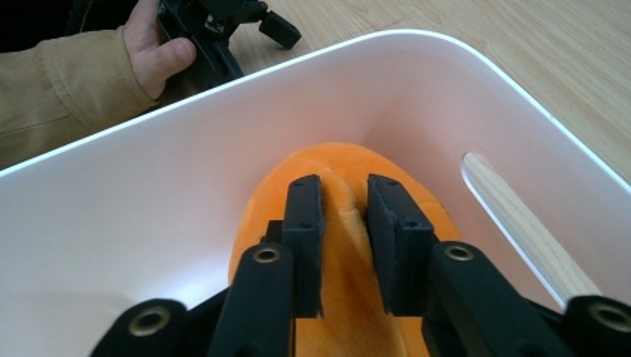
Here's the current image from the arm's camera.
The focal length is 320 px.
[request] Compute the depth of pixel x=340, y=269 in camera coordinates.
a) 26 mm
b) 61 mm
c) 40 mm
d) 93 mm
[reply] d)
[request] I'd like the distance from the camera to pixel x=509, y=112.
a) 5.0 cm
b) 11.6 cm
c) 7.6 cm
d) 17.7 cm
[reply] b)
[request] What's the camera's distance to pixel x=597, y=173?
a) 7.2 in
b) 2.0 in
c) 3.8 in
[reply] c)
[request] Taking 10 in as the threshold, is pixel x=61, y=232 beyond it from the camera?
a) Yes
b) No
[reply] b)
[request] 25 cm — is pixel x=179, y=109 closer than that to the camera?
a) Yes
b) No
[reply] a)
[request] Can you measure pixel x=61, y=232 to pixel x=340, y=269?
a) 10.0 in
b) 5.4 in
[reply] b)
